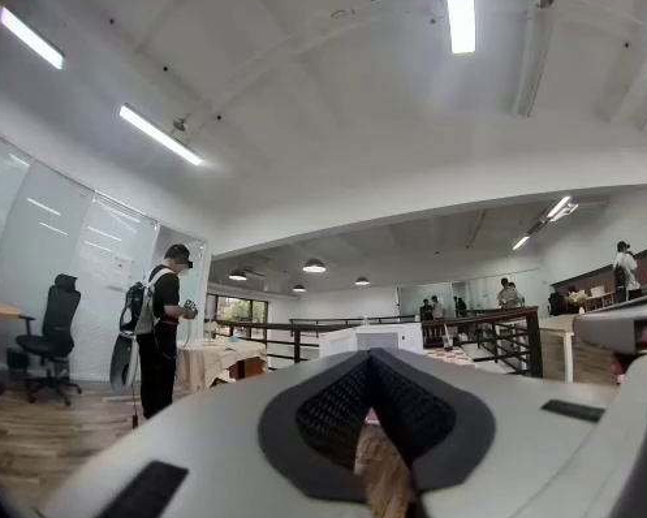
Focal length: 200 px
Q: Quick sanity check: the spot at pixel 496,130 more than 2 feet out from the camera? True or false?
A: True
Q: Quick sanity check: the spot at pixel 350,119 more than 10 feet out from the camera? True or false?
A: False
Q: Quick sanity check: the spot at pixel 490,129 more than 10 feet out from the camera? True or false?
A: False
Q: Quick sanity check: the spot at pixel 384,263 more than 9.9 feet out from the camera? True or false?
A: True
